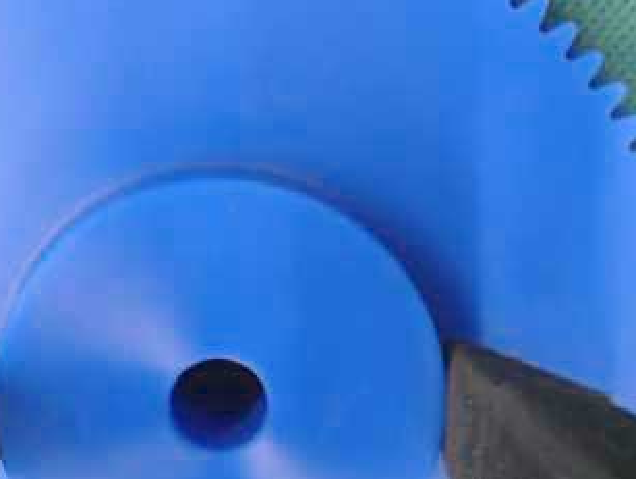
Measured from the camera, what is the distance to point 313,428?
156 millimetres

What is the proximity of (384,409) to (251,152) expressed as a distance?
34mm

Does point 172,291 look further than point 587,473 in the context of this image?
Yes

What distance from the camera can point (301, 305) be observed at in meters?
0.153

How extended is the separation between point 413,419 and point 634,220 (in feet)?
0.119

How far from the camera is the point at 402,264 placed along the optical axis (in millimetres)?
161

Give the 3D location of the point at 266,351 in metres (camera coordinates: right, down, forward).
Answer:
(-0.006, 0.013, 0.154)

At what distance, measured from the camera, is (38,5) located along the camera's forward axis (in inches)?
6.06

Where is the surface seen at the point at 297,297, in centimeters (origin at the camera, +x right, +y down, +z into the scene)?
(-0.2, 0.7, 15.3)

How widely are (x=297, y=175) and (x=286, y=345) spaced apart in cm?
2.0

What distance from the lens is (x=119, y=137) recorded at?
156mm

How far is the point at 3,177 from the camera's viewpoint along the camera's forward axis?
15.6 centimetres

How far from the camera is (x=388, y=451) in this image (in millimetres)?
157

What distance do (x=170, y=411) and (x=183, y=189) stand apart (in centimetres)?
2.6

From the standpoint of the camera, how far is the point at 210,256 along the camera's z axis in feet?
0.498

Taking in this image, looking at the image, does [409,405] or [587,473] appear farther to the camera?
[409,405]

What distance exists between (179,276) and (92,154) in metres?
0.018

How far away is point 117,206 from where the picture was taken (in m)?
0.150

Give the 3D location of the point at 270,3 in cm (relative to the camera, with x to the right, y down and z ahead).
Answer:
(-0.5, -2.7, 15.6)
